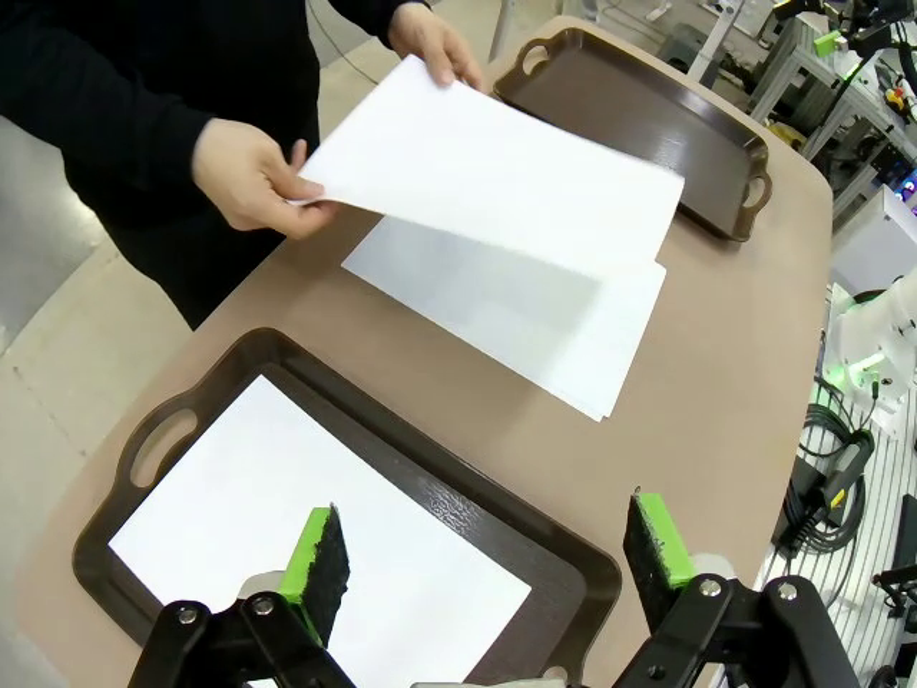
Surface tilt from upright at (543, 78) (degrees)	87
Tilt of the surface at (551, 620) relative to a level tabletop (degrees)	1
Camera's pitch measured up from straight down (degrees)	27
